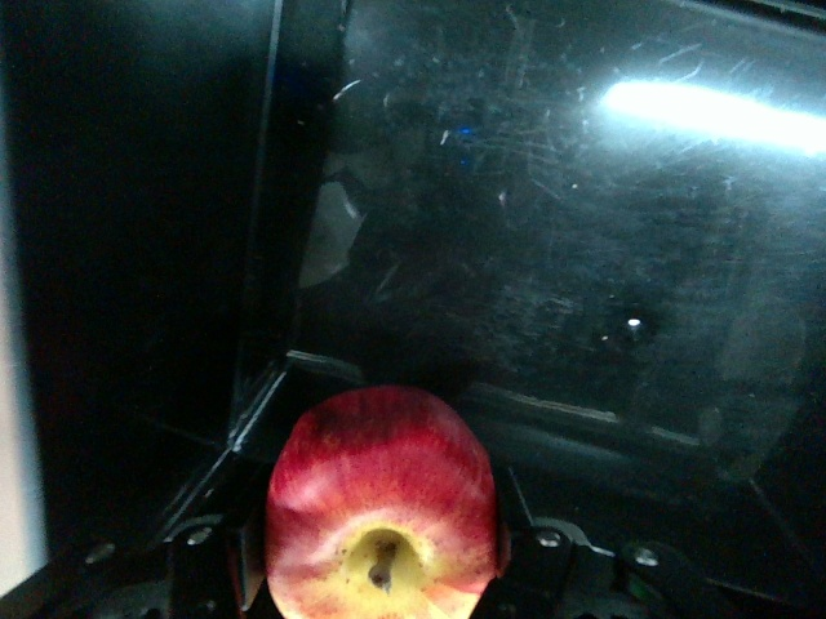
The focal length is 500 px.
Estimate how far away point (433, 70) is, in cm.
16.1
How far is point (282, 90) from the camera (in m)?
0.168
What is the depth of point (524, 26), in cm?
15.4
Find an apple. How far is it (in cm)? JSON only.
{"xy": [382, 521], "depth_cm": 12.2}
